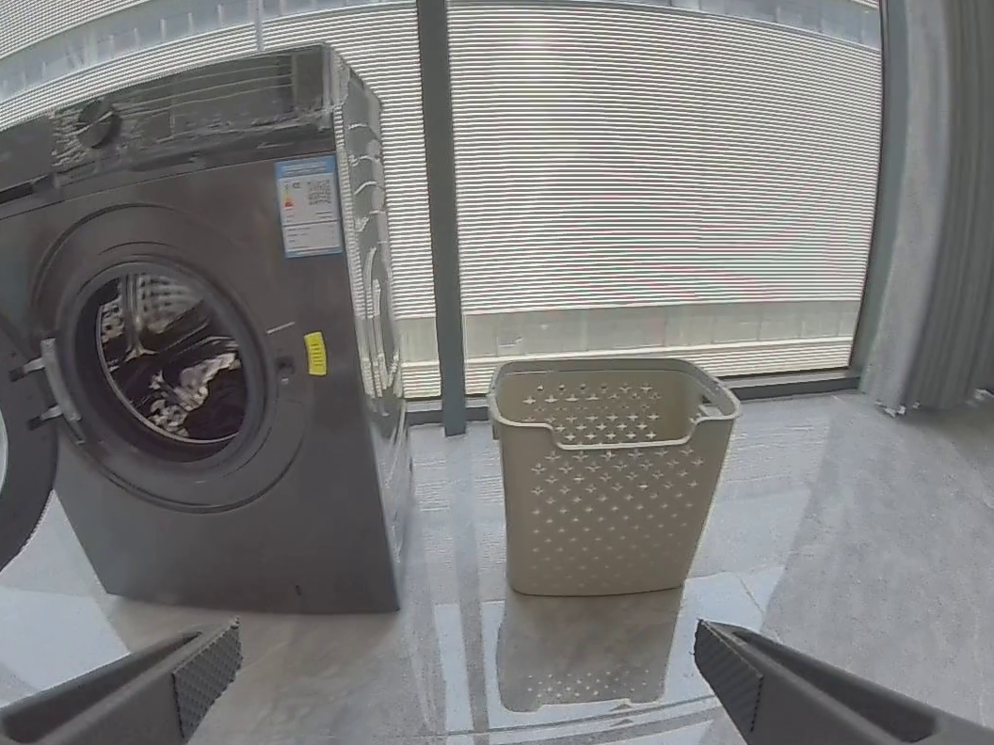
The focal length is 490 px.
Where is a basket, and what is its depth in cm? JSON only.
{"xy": [614, 450], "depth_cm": 66.5}
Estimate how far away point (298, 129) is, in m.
0.481
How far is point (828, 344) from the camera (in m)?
1.464
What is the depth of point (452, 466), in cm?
120.8
